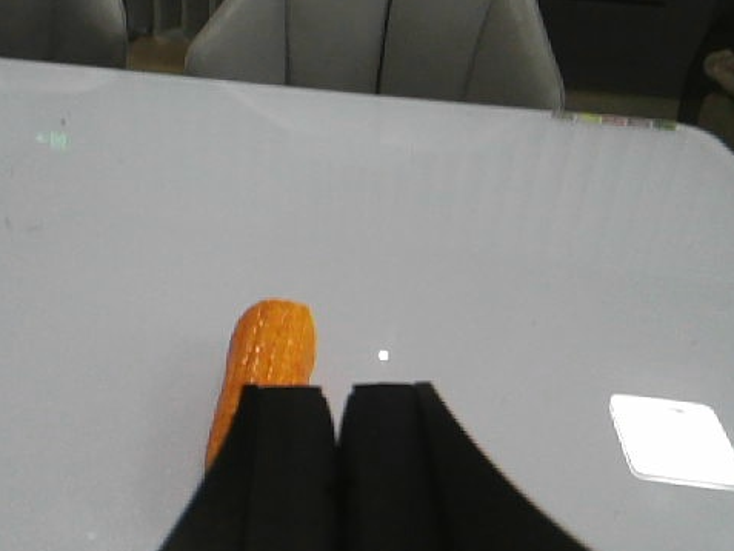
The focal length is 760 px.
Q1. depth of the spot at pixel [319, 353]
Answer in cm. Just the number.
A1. 43.7

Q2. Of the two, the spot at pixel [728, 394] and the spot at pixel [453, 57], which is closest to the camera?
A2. spot at pixel [728, 394]

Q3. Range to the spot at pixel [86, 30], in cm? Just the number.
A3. 101.4

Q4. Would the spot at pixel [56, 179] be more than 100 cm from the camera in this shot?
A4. no

